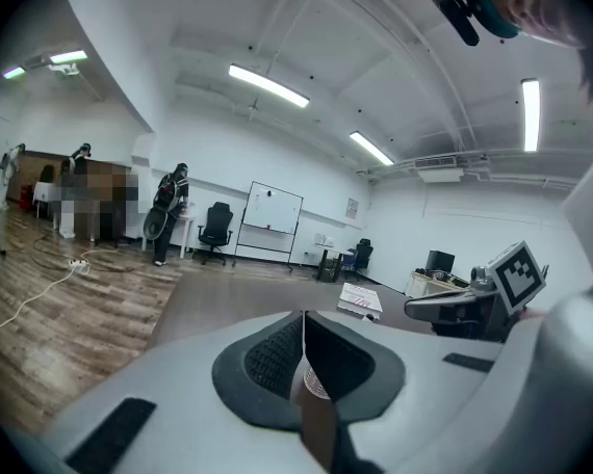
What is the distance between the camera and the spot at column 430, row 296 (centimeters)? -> About 19.3cm.
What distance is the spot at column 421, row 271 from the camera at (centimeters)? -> 234.7cm, roughly.
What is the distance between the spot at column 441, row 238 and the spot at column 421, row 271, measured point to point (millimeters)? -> Estimated: 1162mm.
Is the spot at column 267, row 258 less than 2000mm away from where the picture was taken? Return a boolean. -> False
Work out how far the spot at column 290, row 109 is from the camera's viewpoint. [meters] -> It's about 2.601m away.
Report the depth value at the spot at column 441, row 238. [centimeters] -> Around 269.9cm.
